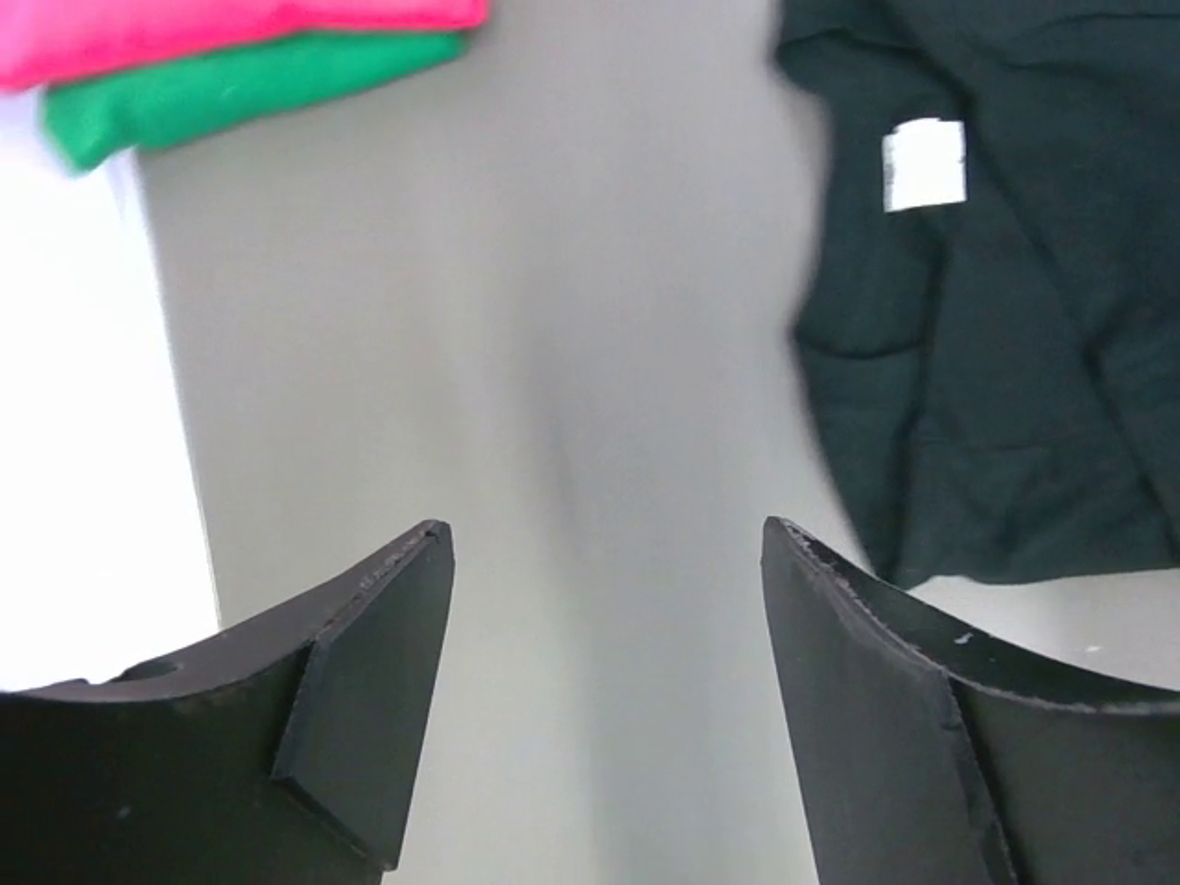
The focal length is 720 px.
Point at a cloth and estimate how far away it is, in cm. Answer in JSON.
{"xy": [157, 106], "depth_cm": 33.0}
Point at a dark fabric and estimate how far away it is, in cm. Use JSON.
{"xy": [989, 340], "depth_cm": 28.5}
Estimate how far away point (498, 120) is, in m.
0.329
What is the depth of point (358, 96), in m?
0.344
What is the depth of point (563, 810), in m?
0.336
